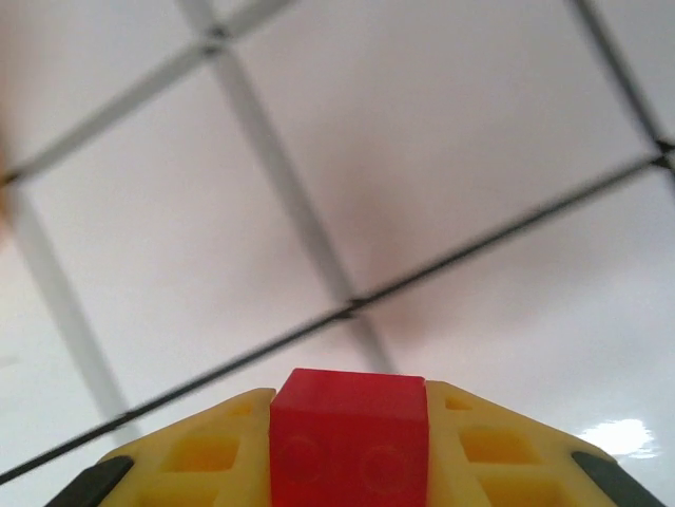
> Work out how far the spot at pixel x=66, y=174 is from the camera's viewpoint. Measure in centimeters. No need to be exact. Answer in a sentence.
The distance from the camera to the spot at pixel x=66, y=174 is 15cm.
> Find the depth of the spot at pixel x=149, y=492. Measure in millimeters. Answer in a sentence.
The z-distance from the camera to the spot at pixel x=149, y=492 is 55mm.
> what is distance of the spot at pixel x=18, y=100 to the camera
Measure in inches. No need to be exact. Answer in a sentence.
The range from the camera to the spot at pixel x=18, y=100 is 6in.
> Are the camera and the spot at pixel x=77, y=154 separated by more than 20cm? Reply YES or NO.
NO
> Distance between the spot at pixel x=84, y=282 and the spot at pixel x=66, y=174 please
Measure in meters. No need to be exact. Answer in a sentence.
In the real scene, the spot at pixel x=84, y=282 and the spot at pixel x=66, y=174 are separated by 0.04m, point to point.
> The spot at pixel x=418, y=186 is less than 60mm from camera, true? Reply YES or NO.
NO
